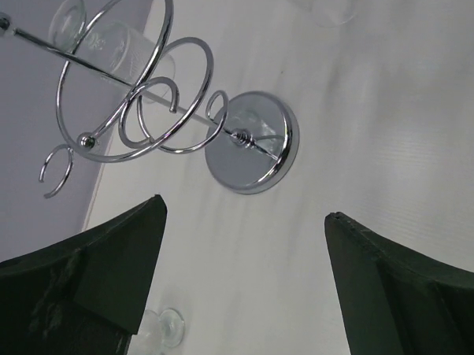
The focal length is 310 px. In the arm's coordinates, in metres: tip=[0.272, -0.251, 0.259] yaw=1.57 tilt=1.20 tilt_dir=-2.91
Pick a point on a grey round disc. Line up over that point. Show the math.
Grey round disc: pixel (244, 169)
Going straight down, the gripper lands at: (357, 243)
Gap right in the image ≈ -0.137 m
Gap up in the image ≈ 0.104 m
Image right, in the arm's axes = (cos(yaw), sin(yaw)) = (cos(1.57), sin(1.57)) = (0.001, 1.000)
Image up, in the arm's axes = (-sin(yaw), cos(yaw)) = (-1.000, 0.001)
Move = gap right * image right + gap up * image up = -0.137 * (0.001, 1.000) + 0.104 * (-1.000, 0.001) = (-0.104, -0.137) m
New position = tip + move = (0.272, -0.251) + (-0.104, -0.137) = (0.168, -0.388) m
Distance to move = sqrt((-0.104)^2 + (-0.137)^2) = 0.172 m
Lined up before moving (within 0.02 m)? 0.172 >= 0.02, so no
